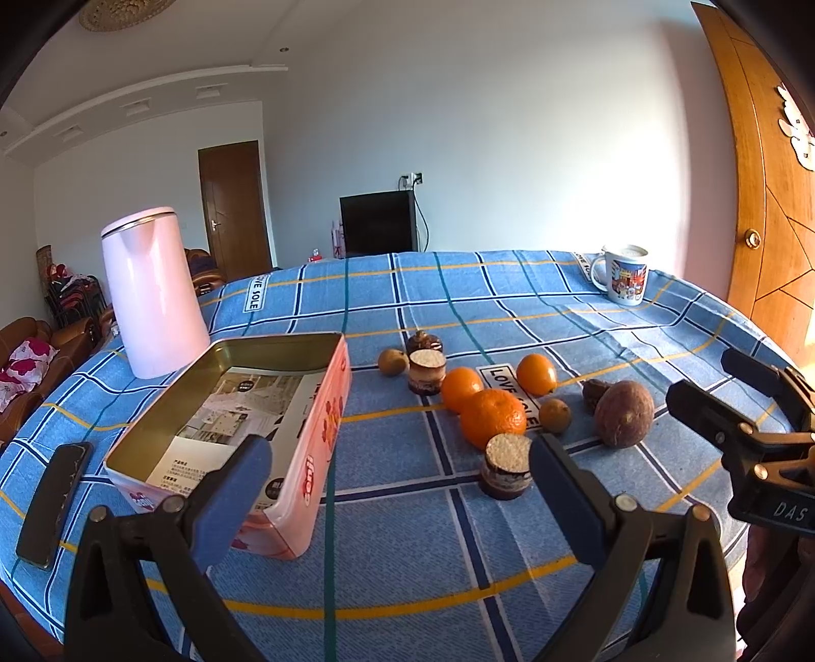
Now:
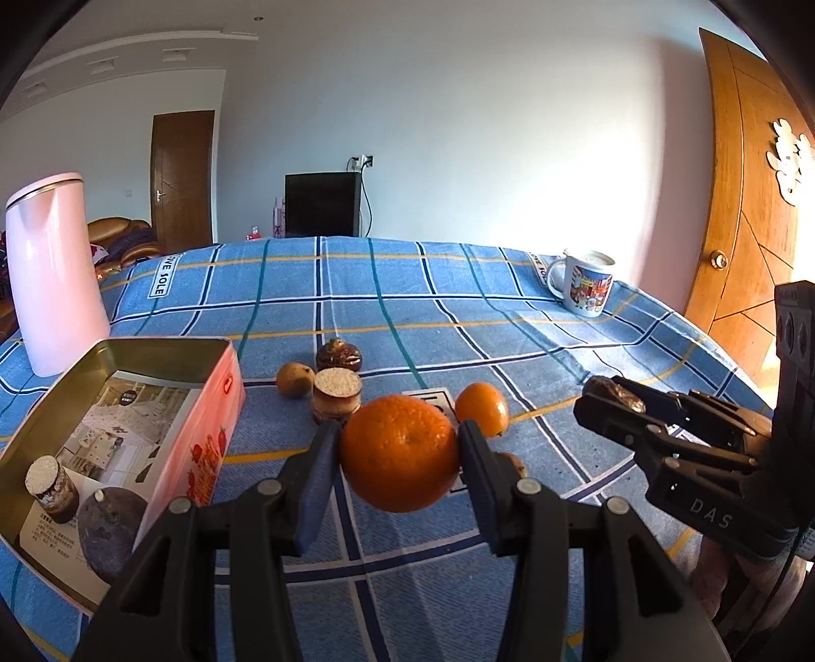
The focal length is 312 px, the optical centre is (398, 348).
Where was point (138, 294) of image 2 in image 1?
[233, 309]
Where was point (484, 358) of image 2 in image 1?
[538, 341]
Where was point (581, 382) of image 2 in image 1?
[619, 356]
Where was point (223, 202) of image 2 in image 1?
[279, 227]
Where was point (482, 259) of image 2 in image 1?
[533, 262]
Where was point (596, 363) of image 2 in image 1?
[633, 342]
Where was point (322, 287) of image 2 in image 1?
[400, 295]
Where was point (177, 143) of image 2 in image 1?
[225, 174]
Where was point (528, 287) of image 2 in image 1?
[575, 283]
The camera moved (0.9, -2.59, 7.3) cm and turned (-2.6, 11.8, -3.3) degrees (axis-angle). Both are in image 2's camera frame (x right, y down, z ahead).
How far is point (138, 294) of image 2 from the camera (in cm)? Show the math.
Match in image 1: (233, 309)
Lens distortion: too large to triangulate
Depth ≈ 32.1 cm
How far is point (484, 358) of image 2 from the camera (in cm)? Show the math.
Match in image 1: (538, 341)
Lens distortion: too large to triangulate
Depth ≈ 29.7 cm
